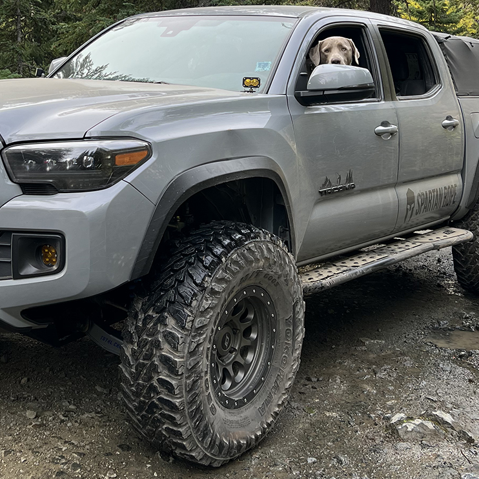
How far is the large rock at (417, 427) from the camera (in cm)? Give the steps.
Edge pixels: (389, 423), (444, 437)
True span: about 27.5 cm
Apparent span = sqrt((444 - 389)^2 + (437 - 423)^2) = 57 px
Focal length: about 690 px
Depth = focal length * true span / apparent span = 690 * 27.5 / 57 = 332.9 cm
